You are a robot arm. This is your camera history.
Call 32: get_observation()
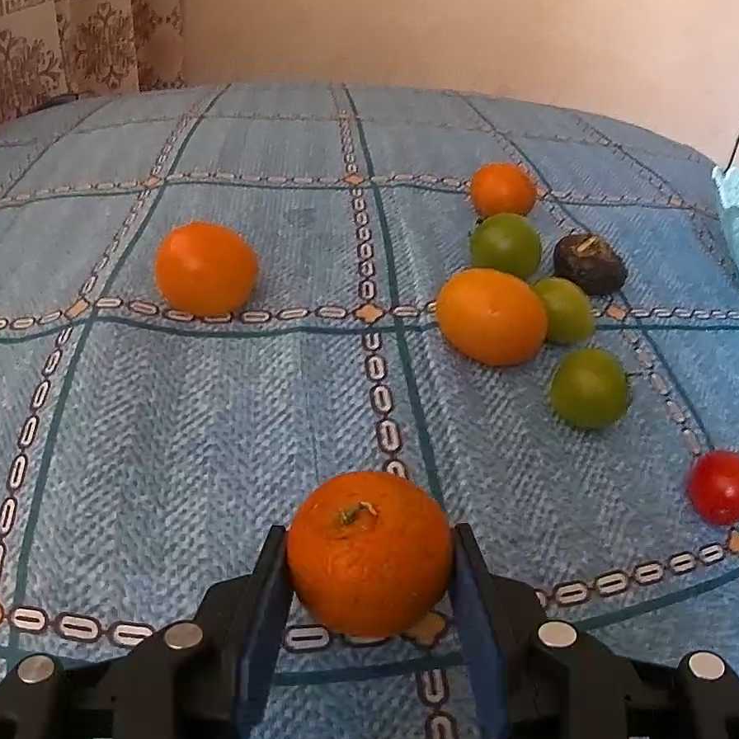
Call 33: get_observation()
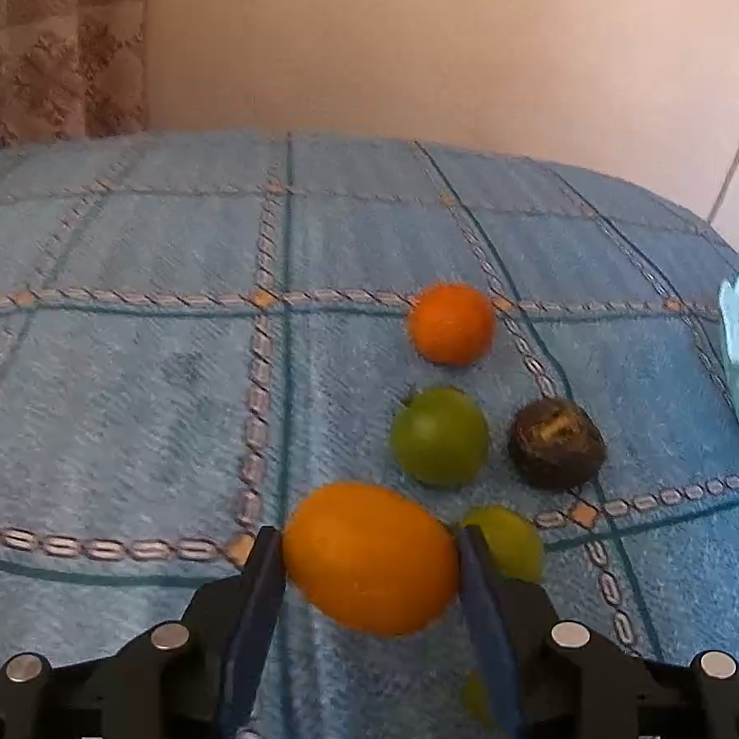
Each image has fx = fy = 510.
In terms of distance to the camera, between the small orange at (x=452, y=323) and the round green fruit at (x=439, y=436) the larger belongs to the small orange.
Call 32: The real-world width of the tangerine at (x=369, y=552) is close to 3.5 centimetres.
